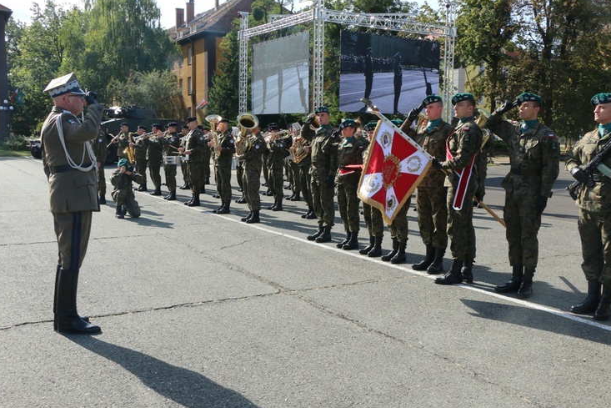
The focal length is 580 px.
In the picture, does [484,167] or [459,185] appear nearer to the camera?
[459,185]

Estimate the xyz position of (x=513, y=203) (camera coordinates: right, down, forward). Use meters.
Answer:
(2.17, -0.01, 6.04)

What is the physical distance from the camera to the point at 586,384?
3.86 metres

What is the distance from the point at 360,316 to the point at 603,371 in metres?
1.98

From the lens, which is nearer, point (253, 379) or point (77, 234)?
point (253, 379)

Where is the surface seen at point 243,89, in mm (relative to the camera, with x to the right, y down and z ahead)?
(-2751, -5095, 25853)

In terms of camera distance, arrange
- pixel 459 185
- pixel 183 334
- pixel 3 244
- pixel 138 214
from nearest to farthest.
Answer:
pixel 183 334 → pixel 459 185 → pixel 3 244 → pixel 138 214

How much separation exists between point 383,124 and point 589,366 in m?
3.71

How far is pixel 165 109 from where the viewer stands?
174 feet

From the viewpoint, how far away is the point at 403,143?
671 centimetres

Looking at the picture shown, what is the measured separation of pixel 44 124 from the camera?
4739 mm

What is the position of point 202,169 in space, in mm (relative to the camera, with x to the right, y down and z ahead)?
(-2411, -797, 13515)

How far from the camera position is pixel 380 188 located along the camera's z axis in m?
7.00

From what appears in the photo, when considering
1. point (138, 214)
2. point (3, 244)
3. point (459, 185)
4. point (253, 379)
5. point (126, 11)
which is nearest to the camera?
point (253, 379)

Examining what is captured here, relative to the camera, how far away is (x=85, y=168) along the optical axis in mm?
4830

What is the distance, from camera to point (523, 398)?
3637mm

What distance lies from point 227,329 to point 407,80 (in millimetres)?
21549

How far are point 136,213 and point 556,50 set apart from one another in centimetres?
3143

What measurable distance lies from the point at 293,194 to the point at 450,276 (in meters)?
8.72

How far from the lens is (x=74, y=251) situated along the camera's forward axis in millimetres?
4735

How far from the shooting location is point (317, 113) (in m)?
9.11

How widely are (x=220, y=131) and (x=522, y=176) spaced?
795 cm

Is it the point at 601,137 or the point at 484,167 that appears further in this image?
the point at 484,167
